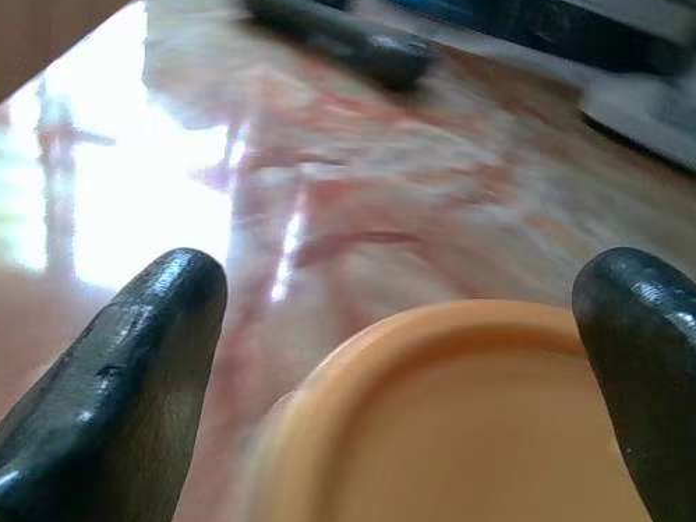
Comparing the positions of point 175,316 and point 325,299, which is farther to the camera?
point 325,299

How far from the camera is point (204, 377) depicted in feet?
0.301

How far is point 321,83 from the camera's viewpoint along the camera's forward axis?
46.8 centimetres

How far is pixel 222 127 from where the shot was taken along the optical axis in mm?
345

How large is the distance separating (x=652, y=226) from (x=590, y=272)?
0.420 m

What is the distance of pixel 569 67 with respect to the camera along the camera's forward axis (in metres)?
0.833

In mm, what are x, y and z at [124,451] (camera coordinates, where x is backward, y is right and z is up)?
(-63, -24, -21)

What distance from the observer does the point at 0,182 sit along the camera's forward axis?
0.779ft

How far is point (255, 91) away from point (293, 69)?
82 millimetres

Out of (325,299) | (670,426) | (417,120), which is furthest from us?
(417,120)

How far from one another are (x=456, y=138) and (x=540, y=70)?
443 mm

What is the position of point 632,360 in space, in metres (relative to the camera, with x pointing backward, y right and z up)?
(-0.084, 0.043, -0.015)

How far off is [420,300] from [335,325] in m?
0.055

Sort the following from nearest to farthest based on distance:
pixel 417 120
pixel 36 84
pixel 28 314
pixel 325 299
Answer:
pixel 28 314 < pixel 325 299 < pixel 36 84 < pixel 417 120

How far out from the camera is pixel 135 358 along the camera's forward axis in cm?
6.9

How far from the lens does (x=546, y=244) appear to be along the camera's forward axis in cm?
36.5

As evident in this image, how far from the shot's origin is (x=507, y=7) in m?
0.803

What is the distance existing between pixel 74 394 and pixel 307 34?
0.521 metres

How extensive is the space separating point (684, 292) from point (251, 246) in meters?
0.202

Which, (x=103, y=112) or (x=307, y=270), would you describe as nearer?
(x=307, y=270)

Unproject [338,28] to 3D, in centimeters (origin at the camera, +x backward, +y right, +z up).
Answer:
(-50.4, -0.8, 20.7)

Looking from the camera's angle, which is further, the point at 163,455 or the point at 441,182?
the point at 441,182

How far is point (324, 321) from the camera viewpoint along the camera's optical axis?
0.758ft
